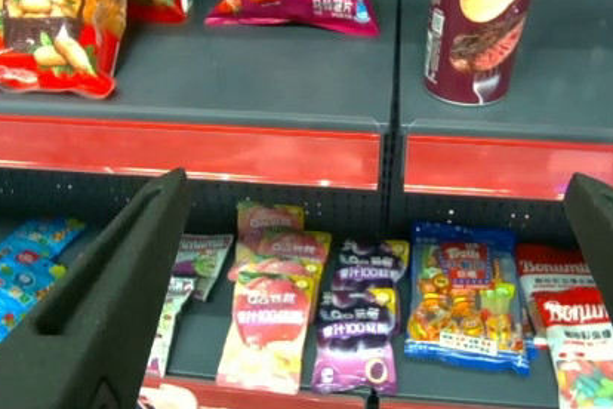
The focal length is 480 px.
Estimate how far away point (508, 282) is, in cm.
69.7
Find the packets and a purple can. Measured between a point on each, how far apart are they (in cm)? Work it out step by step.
Packets: pixel (345, 322), depth ~ 67.2 cm
Purple can: pixel (478, 17), depth ~ 31.5 cm
Difference across the image ~ 29.5 cm
Depth difference = 67.2 - 31.5 = 35.7 cm
Distance = sqrt(difference across the image**2 + depth difference**2) = sqrt(29.5**2 + 35.7**2) = 46.3 cm
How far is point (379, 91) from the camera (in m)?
0.371
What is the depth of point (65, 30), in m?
0.366
